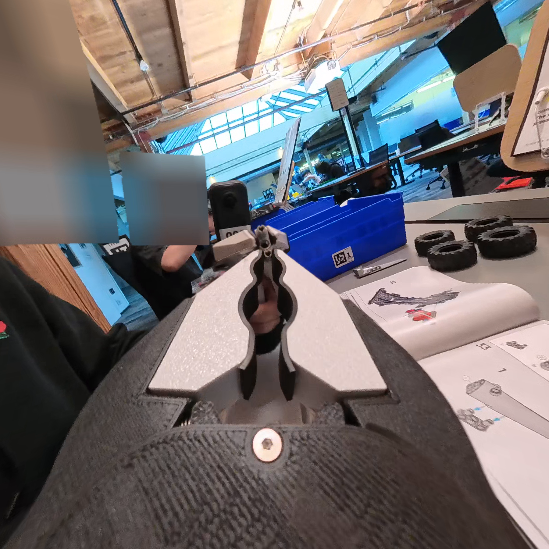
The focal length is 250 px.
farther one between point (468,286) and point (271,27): point (271,27)
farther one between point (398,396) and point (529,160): point (529,160)
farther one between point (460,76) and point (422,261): point (460,76)
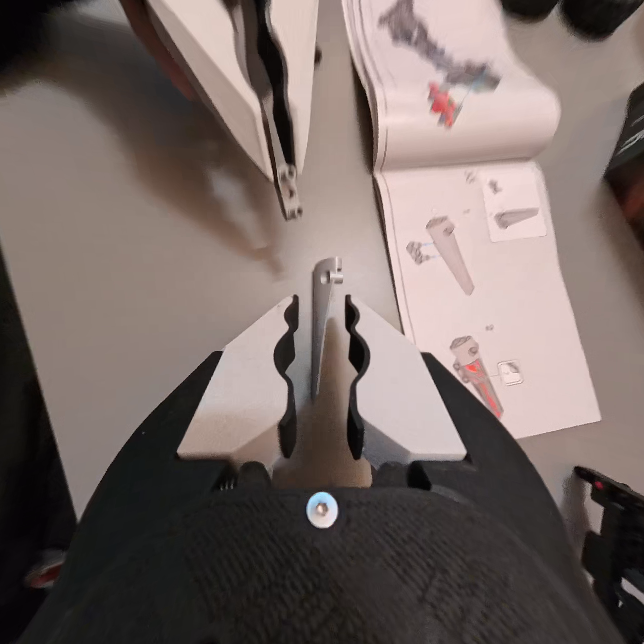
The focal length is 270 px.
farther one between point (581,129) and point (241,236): point (581,129)
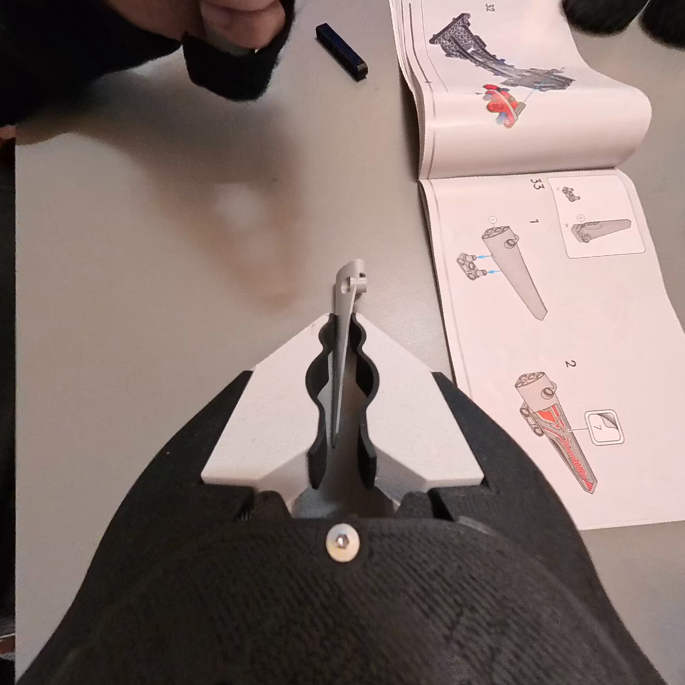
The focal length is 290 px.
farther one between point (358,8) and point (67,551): point (358,8)
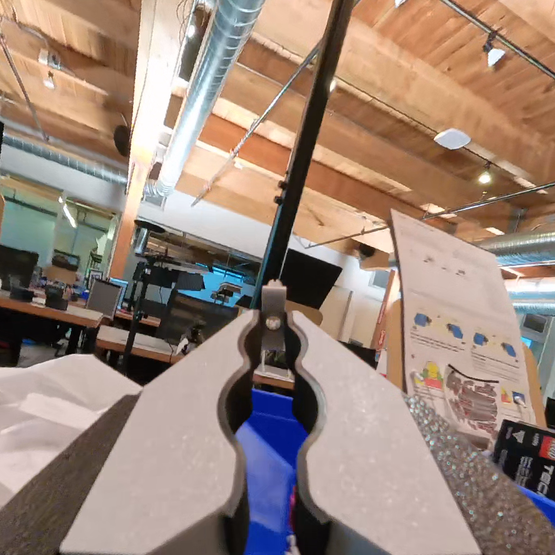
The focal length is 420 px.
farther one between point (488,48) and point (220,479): point (488,48)
